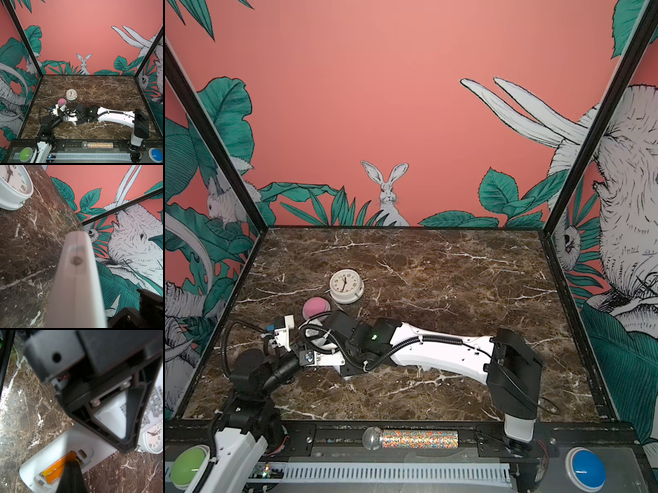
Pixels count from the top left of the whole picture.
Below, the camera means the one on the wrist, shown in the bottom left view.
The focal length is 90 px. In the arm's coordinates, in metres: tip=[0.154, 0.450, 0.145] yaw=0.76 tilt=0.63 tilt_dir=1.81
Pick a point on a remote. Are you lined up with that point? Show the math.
Remote: at (51, 454)
Going straight down, the gripper lands at: (50, 440)
Error right in the image ≈ -0.018 m
Error up in the image ≈ 0.012 m, ignoring height (the point only appears below the landing spot because of the viewpoint)
Image right, in the arm's axes = (cos(yaw), sin(yaw)) = (cos(0.76), sin(0.76)) = (0.725, 0.689)
Image up, in the arm's axes = (-sin(yaw), cos(yaw)) = (-0.689, 0.725)
Move = error right × image right + error up × image up = -0.018 × (0.725, 0.689) + 0.012 × (-0.689, 0.725) = (-0.021, -0.004) m
New position = tip + move = (0.154, 0.450) + (-0.021, -0.004) = (0.133, 0.446) m
Length of the move = √((-0.021)² + (-0.004)²) = 0.021 m
Lined up (within 0.02 m)? 0.021 ≥ 0.02, so no
